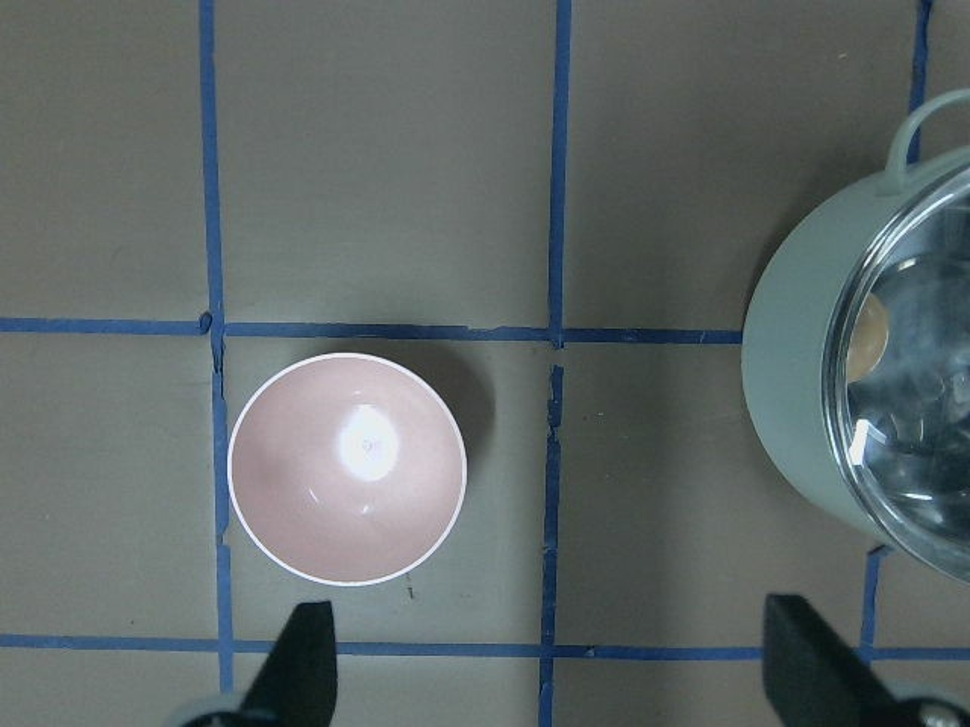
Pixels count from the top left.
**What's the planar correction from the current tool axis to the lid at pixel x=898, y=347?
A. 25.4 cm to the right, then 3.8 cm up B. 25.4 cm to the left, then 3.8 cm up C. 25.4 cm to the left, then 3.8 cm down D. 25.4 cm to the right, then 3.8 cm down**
A. 25.4 cm to the right, then 3.8 cm up

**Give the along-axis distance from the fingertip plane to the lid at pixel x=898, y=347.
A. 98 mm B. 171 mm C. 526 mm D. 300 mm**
D. 300 mm

